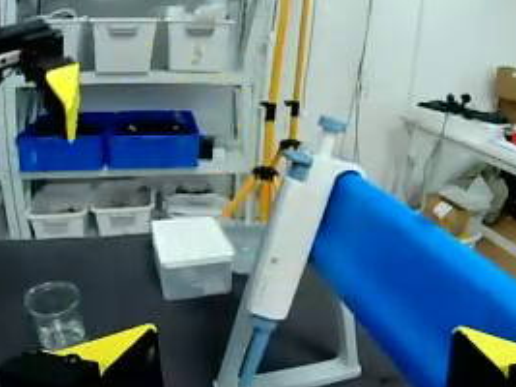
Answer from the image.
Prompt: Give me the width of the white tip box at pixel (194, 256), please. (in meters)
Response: 0.110 m

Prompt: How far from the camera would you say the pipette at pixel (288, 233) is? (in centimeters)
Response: 26.5 cm

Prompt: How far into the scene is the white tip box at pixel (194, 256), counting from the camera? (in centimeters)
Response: 53.3 cm

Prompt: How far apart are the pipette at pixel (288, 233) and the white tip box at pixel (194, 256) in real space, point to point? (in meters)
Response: 0.309 m

